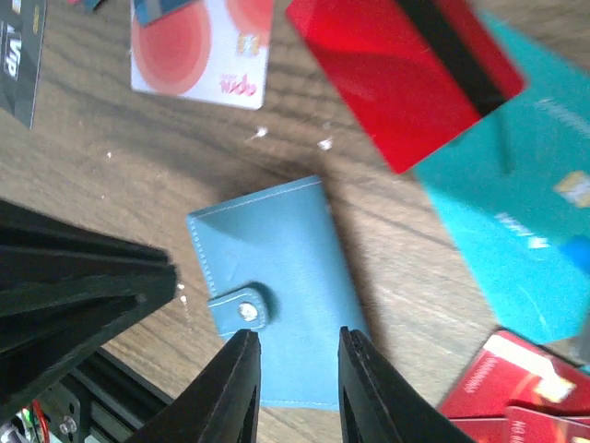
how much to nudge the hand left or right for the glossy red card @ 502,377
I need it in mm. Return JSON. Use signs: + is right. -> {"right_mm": 83}
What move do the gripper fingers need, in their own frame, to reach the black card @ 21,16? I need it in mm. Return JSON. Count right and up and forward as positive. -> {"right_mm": -178, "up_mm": 94, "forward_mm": 188}
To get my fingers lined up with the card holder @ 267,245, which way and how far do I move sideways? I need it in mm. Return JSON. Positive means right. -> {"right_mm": -14}
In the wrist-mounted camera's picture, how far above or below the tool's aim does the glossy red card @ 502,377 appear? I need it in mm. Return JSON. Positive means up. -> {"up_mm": -48}
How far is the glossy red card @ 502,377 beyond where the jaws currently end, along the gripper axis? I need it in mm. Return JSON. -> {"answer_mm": 34}
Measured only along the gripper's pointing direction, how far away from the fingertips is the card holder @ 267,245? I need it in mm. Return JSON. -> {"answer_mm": 69}
